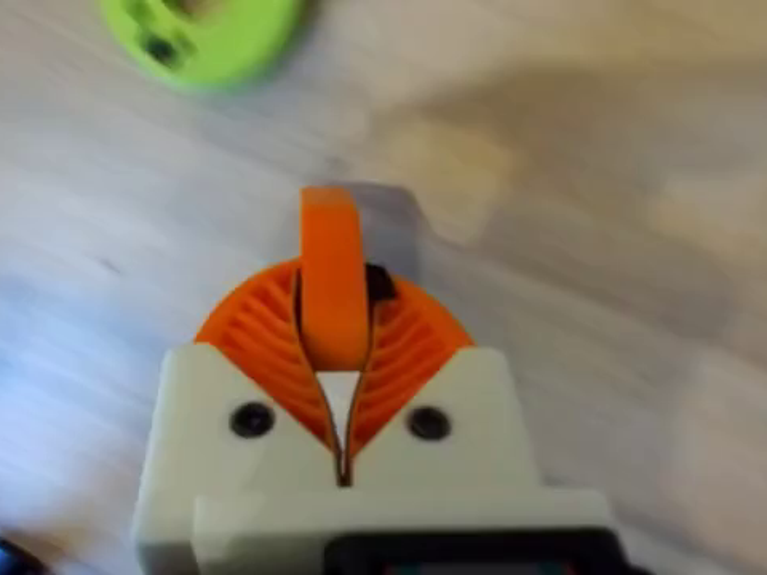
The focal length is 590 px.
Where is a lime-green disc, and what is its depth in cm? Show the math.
Location: (213, 48)
Edge pixels: (123, 44), (285, 44)
Size in the image = 285 - 123 = 162 px
Actual size: about 7.3 cm
Distance from the camera = focal length * actual size / size in the image = 590 * 7.3 / 162 = 26.6 cm
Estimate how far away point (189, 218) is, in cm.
29.2
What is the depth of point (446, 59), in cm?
25.1
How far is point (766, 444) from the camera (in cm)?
25.6
